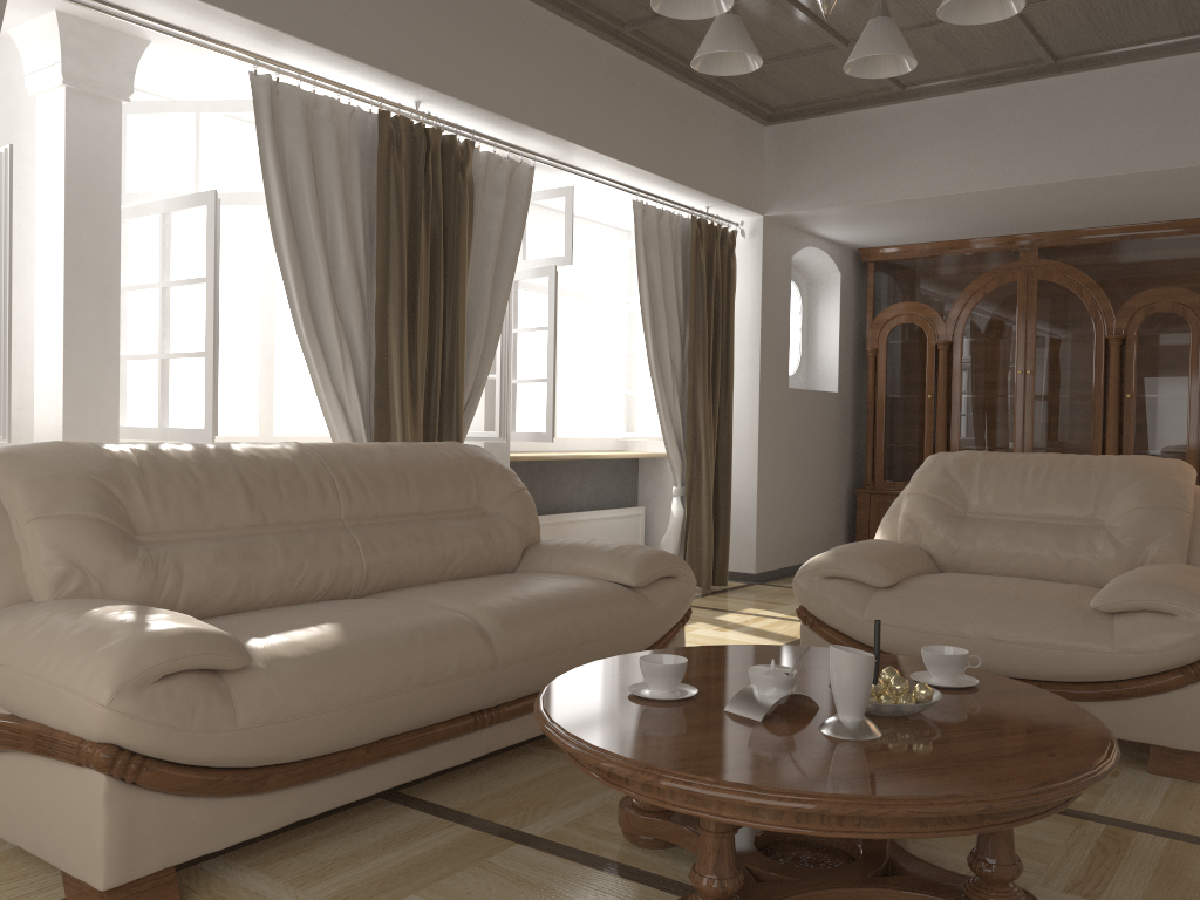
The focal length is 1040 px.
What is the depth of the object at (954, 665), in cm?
237.0
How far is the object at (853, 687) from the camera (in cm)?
197.6
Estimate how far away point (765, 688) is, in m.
2.064
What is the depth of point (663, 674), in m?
2.194
